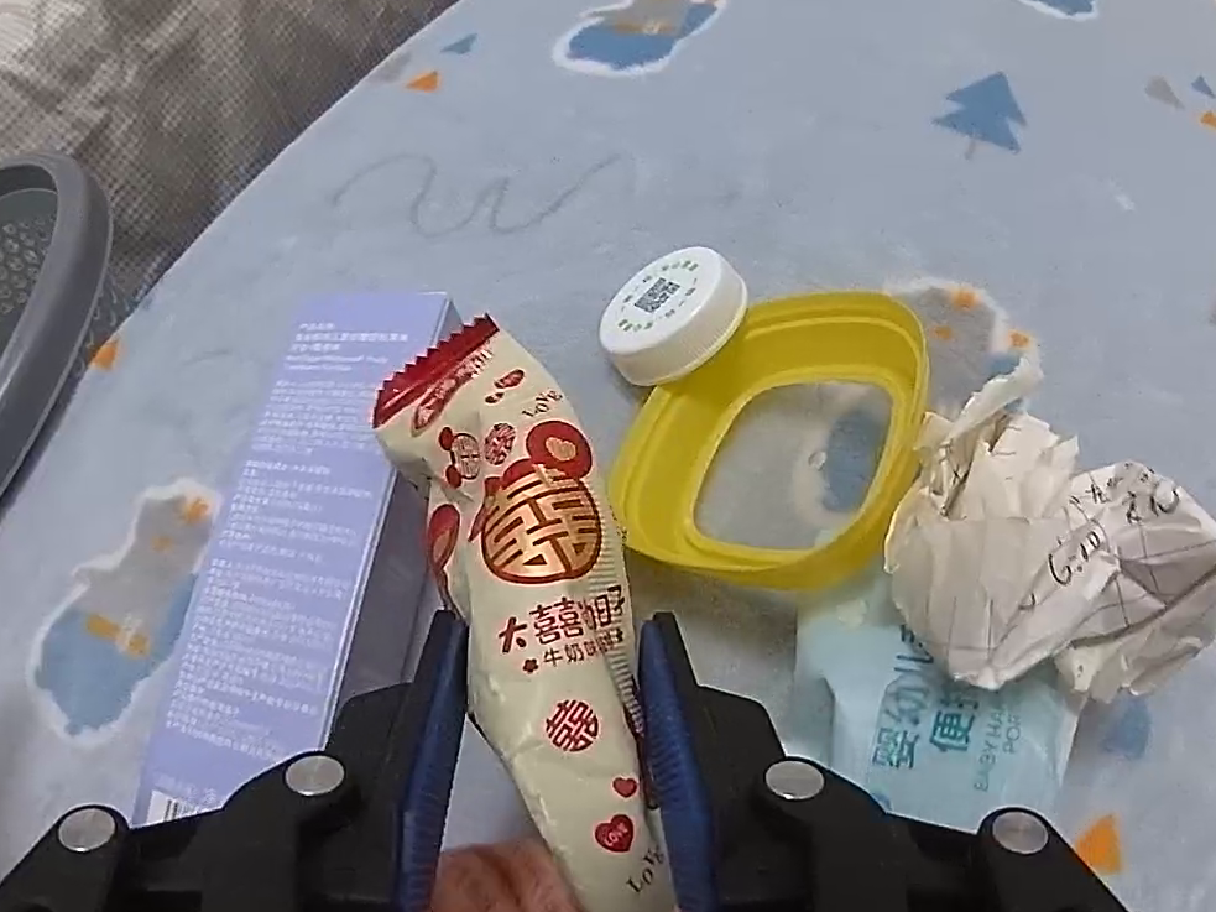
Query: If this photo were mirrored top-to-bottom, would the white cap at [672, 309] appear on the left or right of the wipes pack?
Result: left
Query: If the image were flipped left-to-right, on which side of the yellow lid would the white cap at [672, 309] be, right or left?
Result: right
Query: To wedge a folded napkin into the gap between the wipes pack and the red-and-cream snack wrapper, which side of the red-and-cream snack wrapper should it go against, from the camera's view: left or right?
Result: right
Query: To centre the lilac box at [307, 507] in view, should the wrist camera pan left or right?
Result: left
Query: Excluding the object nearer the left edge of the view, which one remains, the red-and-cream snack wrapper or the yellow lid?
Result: the yellow lid
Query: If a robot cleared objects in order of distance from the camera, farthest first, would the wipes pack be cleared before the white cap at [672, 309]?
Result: no
